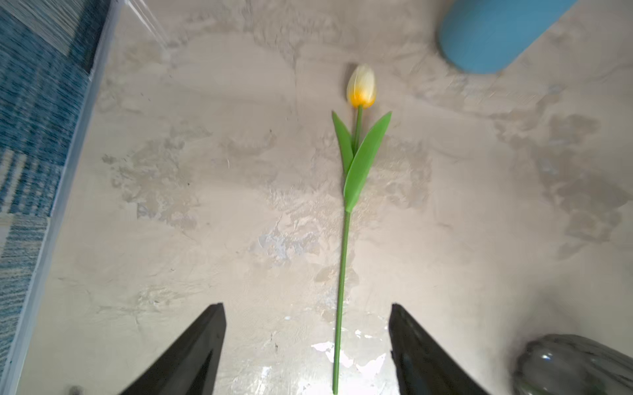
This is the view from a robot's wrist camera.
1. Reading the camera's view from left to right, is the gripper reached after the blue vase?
no
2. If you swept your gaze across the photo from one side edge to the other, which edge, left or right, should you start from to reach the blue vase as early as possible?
right
